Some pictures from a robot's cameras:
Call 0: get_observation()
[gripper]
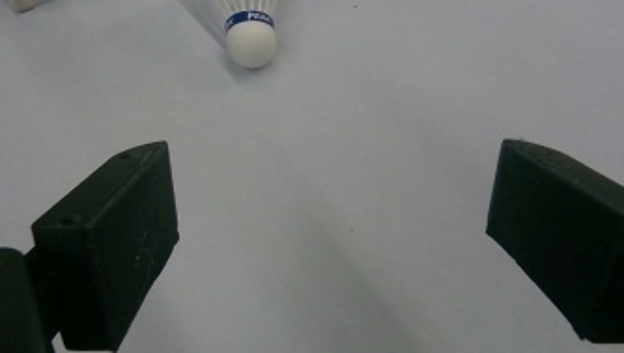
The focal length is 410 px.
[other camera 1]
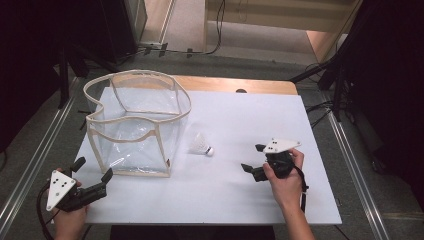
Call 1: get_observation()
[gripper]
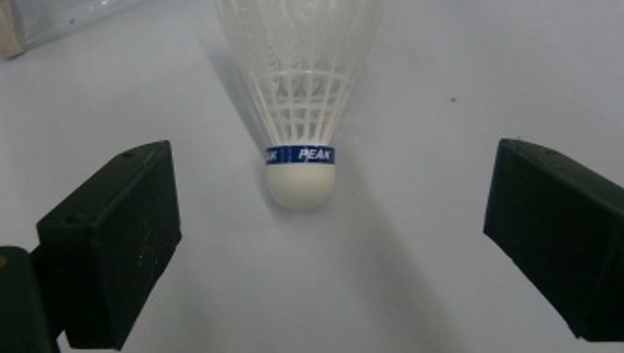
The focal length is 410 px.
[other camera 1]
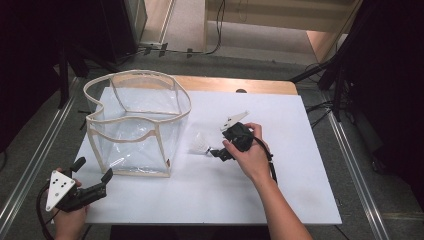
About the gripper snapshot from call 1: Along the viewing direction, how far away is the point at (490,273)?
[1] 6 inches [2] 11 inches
1
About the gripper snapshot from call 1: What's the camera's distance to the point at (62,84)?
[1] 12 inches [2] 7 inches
2
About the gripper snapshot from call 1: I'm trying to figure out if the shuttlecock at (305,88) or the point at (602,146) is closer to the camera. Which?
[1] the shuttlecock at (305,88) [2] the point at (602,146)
1
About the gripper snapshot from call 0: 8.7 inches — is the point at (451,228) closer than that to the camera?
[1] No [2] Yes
2
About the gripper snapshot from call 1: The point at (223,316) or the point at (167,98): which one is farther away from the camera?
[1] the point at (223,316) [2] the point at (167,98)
2
